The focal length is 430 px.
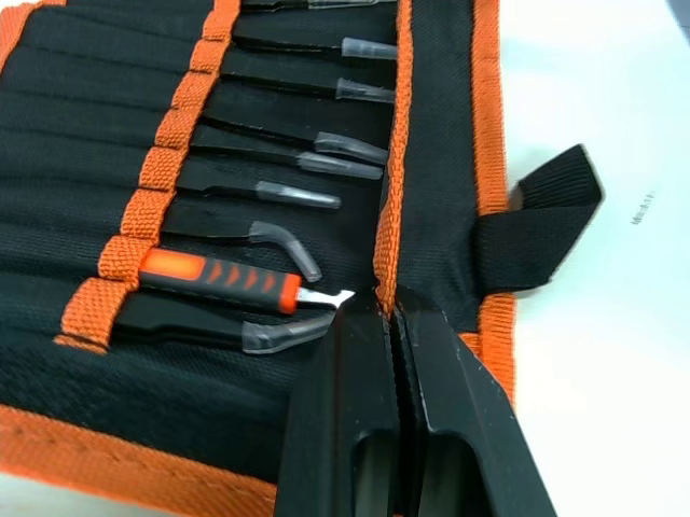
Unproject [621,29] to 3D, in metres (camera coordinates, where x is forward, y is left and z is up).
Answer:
(0.174, -0.114, 0.094)

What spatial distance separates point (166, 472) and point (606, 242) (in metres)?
0.129

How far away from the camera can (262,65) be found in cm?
14.7

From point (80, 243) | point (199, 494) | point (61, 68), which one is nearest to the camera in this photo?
point (199, 494)

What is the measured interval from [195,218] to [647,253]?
13.1 cm

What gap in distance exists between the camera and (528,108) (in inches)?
5.89

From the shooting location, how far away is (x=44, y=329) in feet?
0.310

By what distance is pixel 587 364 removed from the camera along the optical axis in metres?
0.108

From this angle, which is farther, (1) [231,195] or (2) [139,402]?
(1) [231,195]

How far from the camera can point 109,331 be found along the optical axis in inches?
3.74

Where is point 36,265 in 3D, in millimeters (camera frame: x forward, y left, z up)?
(105, 78, -2)

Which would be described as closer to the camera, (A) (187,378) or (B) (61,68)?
(A) (187,378)

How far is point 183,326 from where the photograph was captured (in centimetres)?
9.8

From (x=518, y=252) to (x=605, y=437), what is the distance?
0.049 m

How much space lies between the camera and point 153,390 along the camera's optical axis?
3.59 inches

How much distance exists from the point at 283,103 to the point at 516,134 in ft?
0.259

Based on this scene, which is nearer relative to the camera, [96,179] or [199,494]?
[199,494]

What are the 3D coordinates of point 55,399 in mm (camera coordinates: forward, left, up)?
(89, 62, -30)

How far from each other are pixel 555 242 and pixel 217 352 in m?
0.090

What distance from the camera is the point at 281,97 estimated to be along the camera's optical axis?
14.2 cm

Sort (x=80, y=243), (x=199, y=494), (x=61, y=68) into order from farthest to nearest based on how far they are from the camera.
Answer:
(x=61, y=68) → (x=80, y=243) → (x=199, y=494)

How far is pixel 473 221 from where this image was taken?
0.119m
